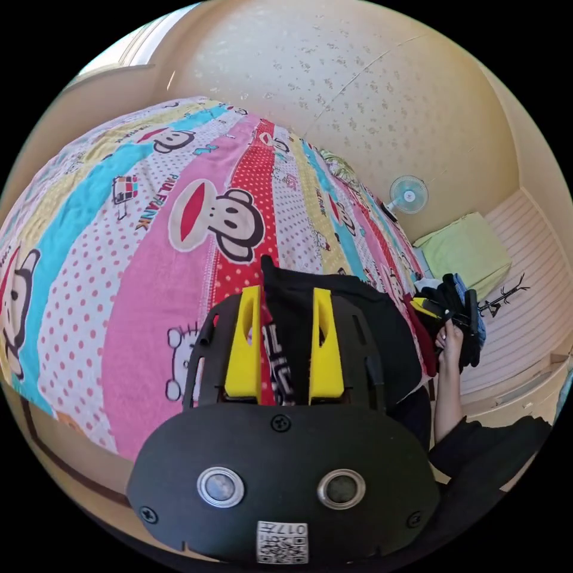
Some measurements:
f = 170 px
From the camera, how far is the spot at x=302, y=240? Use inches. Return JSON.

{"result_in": 14.3}

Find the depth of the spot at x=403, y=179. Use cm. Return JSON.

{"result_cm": 106.3}

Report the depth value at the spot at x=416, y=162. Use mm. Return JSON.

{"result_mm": 1023}

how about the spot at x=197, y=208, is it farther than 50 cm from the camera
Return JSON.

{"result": false}

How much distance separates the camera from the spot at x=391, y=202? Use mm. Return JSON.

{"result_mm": 1296}

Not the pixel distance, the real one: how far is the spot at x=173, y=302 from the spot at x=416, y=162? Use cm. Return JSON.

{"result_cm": 200.6}

